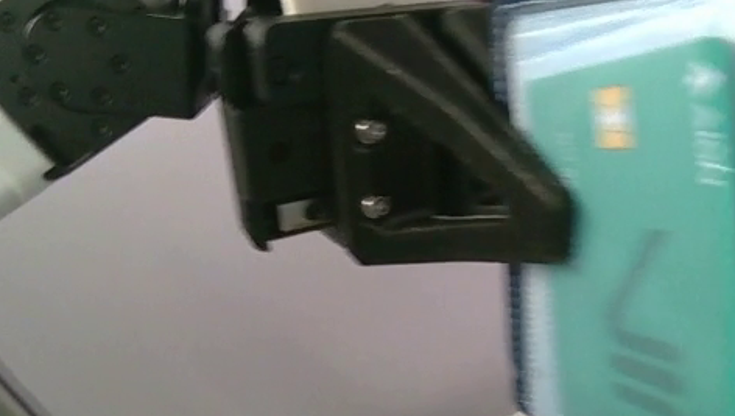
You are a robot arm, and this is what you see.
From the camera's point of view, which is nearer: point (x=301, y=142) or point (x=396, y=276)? point (x=301, y=142)
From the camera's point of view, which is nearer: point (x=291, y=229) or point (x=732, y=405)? point (x=732, y=405)
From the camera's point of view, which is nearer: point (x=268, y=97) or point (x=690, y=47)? point (x=690, y=47)
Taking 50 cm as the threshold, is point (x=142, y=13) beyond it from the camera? no
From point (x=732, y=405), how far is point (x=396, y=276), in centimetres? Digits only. 55.5
